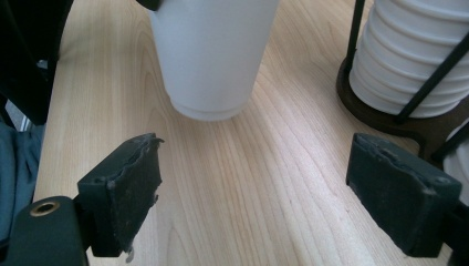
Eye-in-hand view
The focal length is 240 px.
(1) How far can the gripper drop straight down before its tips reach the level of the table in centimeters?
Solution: 9.0
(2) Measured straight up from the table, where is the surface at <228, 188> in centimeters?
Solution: 0.0
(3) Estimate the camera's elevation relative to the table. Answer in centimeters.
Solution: 18.9
